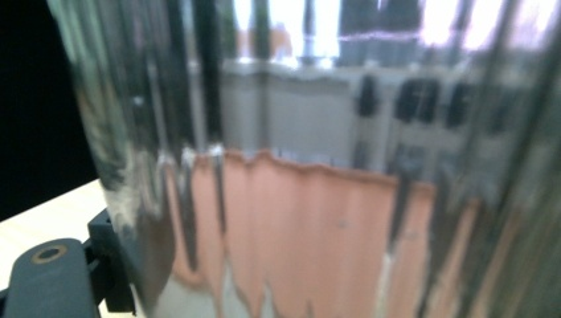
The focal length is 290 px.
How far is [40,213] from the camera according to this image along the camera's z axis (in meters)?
0.405

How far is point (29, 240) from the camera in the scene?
13.89 inches

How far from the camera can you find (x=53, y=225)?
38.1 cm

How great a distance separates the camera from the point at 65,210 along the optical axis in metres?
0.417

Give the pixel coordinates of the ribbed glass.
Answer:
(318, 172)

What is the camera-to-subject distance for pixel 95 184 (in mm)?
488

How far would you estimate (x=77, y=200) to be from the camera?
0.440 meters
